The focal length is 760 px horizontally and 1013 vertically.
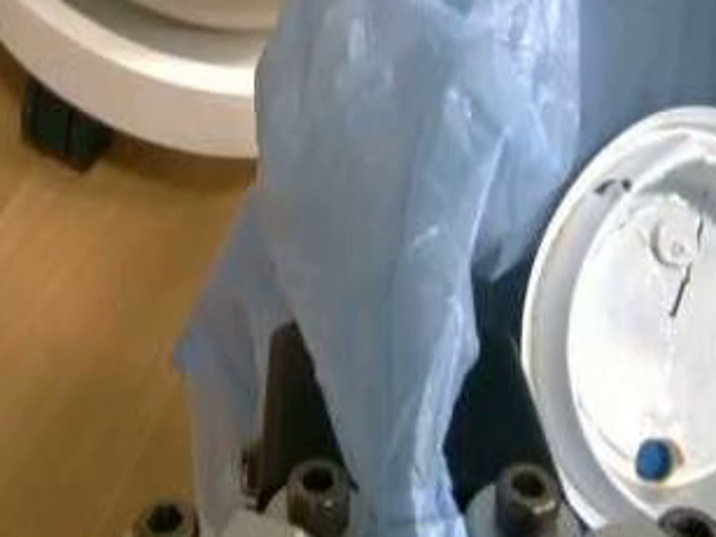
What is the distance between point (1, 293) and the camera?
46.1 centimetres

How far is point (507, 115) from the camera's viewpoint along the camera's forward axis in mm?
108

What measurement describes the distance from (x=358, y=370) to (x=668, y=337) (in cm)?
13.0

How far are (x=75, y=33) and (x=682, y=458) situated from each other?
14.04 inches

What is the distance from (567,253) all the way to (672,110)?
0.129 feet

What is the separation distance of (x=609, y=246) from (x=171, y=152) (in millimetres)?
388

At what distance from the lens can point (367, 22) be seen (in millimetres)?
107

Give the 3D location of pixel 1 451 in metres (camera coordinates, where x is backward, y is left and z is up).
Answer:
(-0.425, 0.207, -0.079)

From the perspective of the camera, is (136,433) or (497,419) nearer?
(497,419)

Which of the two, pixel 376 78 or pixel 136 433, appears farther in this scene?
pixel 136 433

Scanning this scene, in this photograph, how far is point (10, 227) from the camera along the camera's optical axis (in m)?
0.480

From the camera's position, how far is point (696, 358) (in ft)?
0.672

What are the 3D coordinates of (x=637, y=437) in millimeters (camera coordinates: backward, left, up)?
(-201, -73, -33)

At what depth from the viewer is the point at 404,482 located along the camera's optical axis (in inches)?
3.73

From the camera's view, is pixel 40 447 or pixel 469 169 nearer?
pixel 469 169

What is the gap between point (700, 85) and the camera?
20.2 cm

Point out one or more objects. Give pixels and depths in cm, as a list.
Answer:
- white round lid (691, 335): 20.5 cm
- crinkly light-blue bag (416, 157): 10.1 cm

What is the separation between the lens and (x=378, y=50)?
0.347 ft
